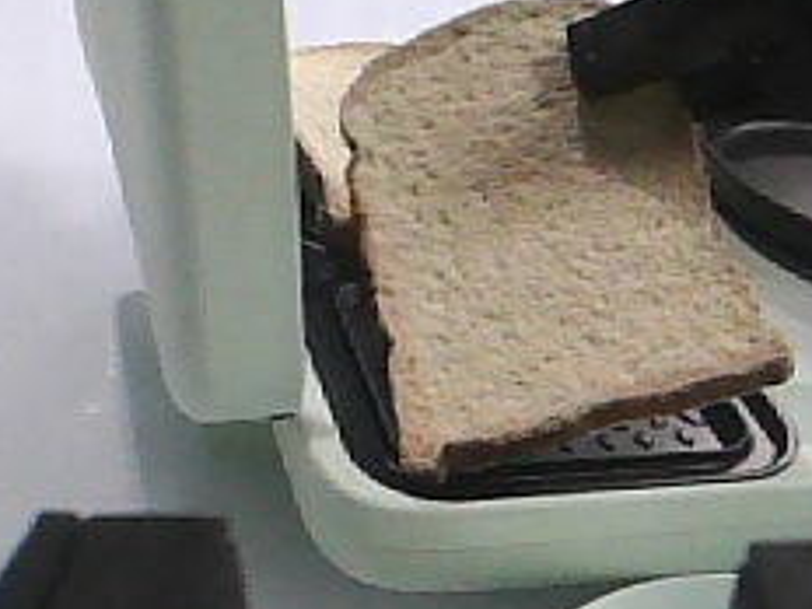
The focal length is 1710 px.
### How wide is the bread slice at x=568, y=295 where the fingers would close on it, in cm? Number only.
9.4

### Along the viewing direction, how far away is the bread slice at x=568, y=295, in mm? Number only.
458

